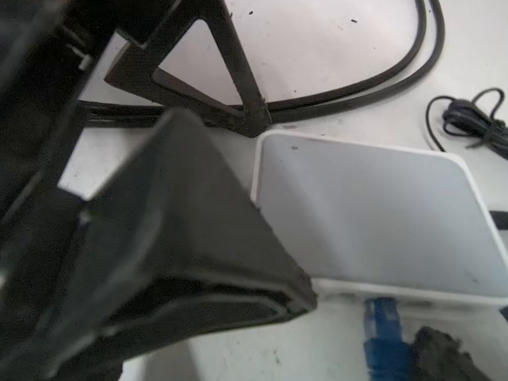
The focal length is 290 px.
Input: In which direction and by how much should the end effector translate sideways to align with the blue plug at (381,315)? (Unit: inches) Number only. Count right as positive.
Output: +1.7
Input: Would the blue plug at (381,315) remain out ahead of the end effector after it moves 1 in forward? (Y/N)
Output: N
